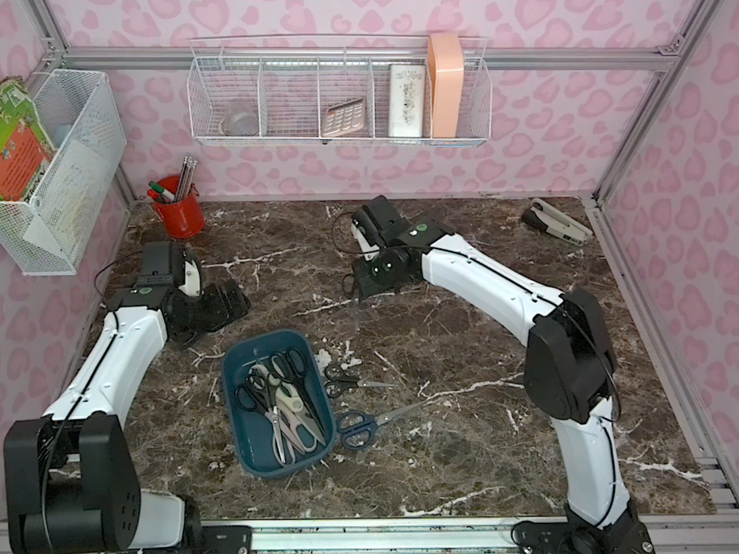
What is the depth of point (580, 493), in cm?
63.7
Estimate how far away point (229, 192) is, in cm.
126.5
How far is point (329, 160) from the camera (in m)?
1.20
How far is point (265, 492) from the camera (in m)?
0.81
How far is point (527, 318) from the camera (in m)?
0.55
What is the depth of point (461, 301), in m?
1.04
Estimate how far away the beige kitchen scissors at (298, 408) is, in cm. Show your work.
Edge pixels: (269, 373), (327, 443)
Physical size ≈ 15.9 cm
Size in pixels = sqrt((327 - 269)^2 + (443 - 373)^2) = 91 px
Focal length ≈ 490 px
Distance from the camera = focal length * physical size / size in pixels = 490 * 15.9 / 91 = 85.6 cm
